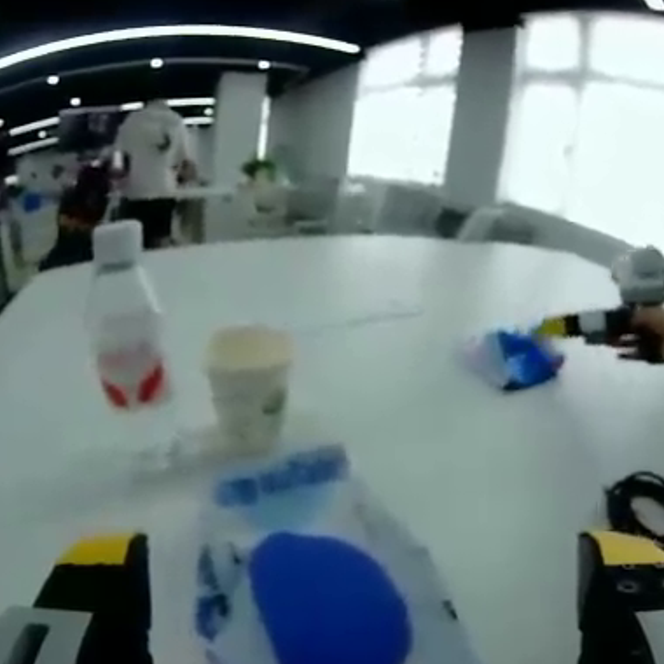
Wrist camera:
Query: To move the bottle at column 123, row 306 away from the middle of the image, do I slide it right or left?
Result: Left.
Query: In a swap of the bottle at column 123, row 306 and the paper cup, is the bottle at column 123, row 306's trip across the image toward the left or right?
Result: Right.
